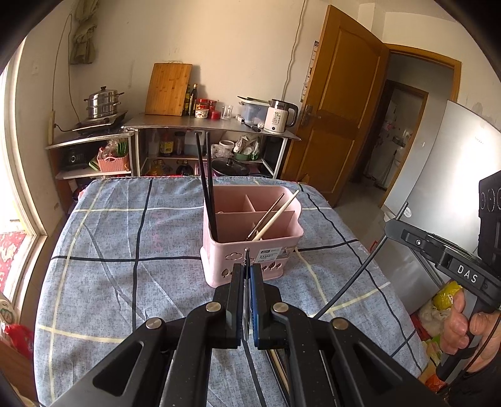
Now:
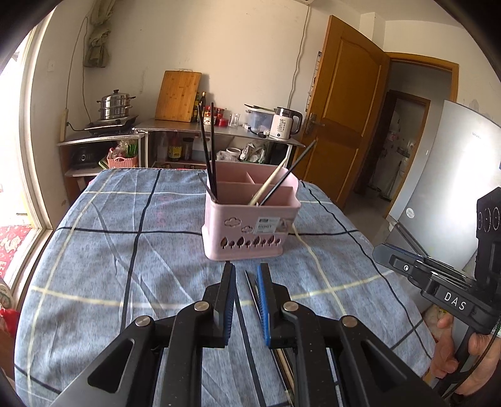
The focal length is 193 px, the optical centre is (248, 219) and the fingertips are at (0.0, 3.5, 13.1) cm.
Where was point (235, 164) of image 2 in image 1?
[233, 185]
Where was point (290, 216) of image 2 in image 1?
[292, 244]
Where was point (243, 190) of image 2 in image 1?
[243, 219]
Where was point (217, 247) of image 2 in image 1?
[218, 277]
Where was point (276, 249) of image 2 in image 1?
[277, 271]
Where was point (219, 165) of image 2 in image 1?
[216, 189]
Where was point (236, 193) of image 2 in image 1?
[236, 221]
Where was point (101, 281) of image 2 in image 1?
[107, 318]
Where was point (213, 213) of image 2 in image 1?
[213, 249]
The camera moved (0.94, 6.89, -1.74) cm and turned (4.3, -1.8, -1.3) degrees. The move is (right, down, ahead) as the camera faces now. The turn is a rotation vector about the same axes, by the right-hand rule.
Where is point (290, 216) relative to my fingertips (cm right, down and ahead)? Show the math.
Match in image 1: (292, 244)
Lens distortion: small
With the camera's turn undone = (292, 244) rotated by (-4.3, 1.8, 1.3) degrees = (298, 260)
Parallax in y = 260 - 216 = 44 px
Pixels from centre = 260 - 219 = 41 px
Depth = (focal length * move down - pixels from centre * move ahead) / parallax = (193 * 6.89 - 41 * (-1.74)) / 44 = (1329.77 - (-71.34)) / 44 = 1401.11 / 44 = 31.8 cm
Right of the camera = (x - centre x) * depth / focal length = (290 - 248) * 31.8 / 193 = 6.9 cm
Down from the camera = (y - centre y) * depth / focal length = (216 - 219) * 31.8 / 193 = -0.5 cm
Offset = (right, down, depth) - fingertips = (6.9, -0.5, 31.8) - (0.0, 3.5, 13.1) = (6.9, -4.0, 18.7) cm
Between the fingers? no
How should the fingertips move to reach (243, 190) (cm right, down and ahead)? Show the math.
Match in image 1: (243, 219)
Lens distortion: small
With the camera's turn undone = (243, 219) rotated by (-4.3, 1.8, 1.3) degrees = (249, 233)
Parallax in y = 233 - 190 = 43 px
Pixels from centre = 233 - 219 = 14 px
Depth = (focal length * move down - pixels from centre * move ahead) / parallax = (193 * 6.89 - 14 * (-1.74)) / 43 = (1329.77 - (-24.36)) / 43 = 1354.13 / 43 = 31.5 cm
Right of the camera = (x - centre x) * depth / focal length = (243 - 248) * 31.5 / 193 = -0.8 cm
Down from the camera = (y - centre y) * depth / focal length = (190 - 219) * 31.5 / 193 = -4.7 cm
Offset = (right, down, depth) - fingertips = (-0.8, -4.7, 31.5) - (0.0, 3.5, 13.1) = (-0.8, -8.2, 18.4) cm
Between the fingers? no
